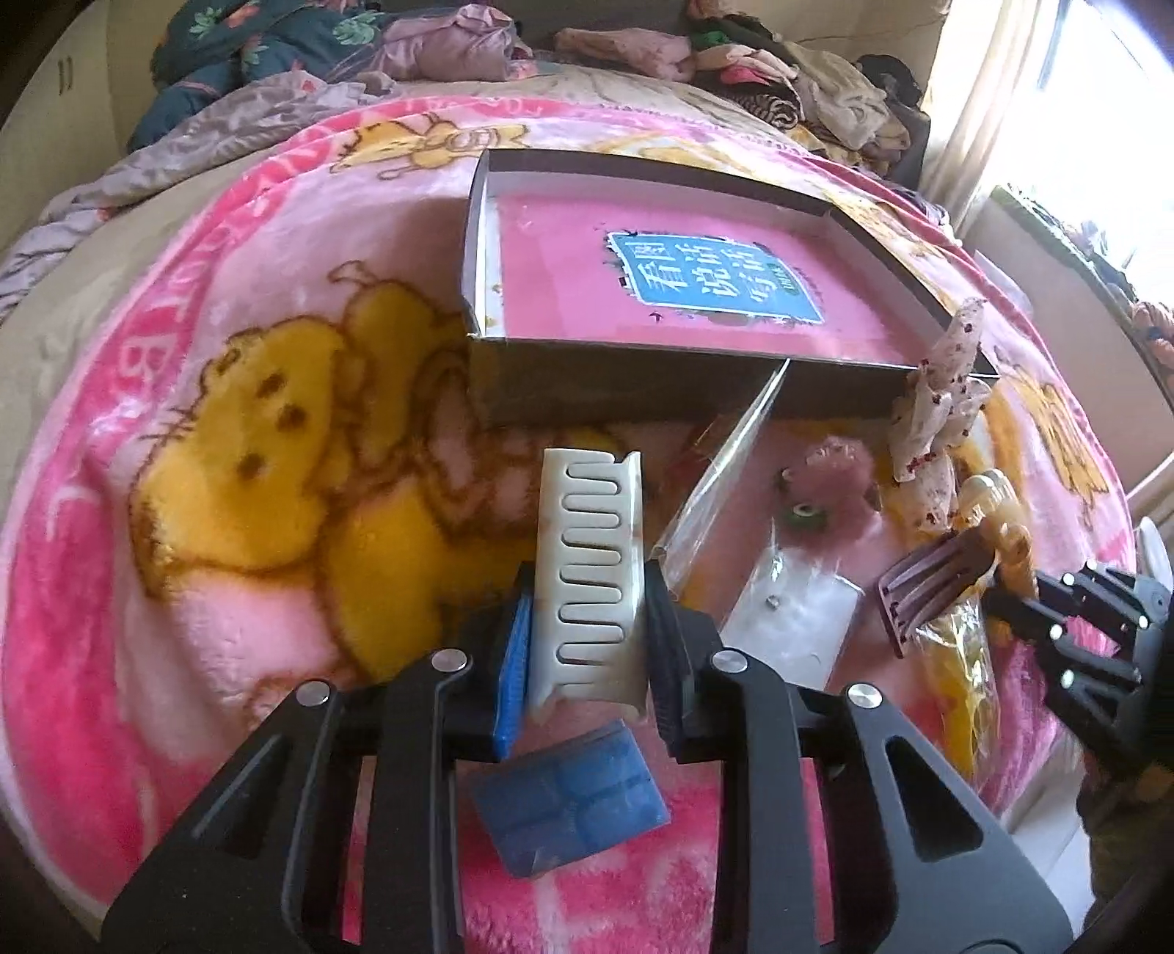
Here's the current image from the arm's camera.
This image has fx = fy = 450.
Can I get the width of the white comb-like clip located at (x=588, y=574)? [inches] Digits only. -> 1.0
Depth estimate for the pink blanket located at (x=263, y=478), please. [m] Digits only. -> 0.127
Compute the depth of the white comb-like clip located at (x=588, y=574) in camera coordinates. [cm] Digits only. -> 10.4
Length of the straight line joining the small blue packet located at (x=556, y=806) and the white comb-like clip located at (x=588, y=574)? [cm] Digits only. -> 5.7
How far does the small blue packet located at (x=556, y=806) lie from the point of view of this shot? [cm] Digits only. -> 8.2
